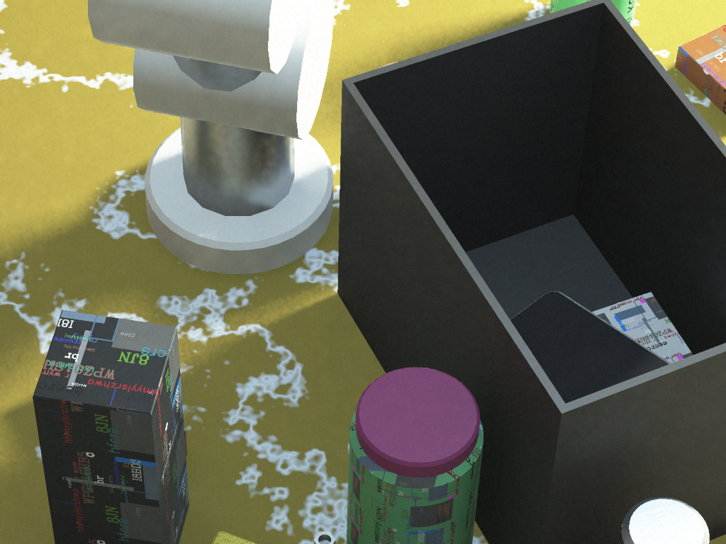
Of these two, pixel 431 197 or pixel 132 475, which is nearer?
pixel 132 475

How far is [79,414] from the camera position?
51.71 inches

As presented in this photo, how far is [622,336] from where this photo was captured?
1.457 m

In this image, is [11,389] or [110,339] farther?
[11,389]

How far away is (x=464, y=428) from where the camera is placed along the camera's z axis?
4.435 ft

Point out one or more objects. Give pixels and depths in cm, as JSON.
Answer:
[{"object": "box", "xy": [113, 431], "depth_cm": 132.1}]

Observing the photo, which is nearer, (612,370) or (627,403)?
(627,403)

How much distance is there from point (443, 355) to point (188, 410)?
0.208m

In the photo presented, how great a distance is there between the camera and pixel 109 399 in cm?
130.8

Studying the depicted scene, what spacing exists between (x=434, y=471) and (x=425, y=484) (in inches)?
0.46

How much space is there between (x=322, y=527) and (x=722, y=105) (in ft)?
1.659

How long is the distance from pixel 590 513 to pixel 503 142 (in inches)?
12.17

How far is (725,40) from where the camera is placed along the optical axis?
176.6 cm

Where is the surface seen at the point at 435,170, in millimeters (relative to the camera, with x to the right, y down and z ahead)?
(51, -72, 1555)

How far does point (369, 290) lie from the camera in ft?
5.062

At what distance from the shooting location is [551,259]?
5.378 feet

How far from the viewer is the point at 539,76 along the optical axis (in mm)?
1531

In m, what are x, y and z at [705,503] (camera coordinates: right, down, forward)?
(0.224, 0.152, 1.442)
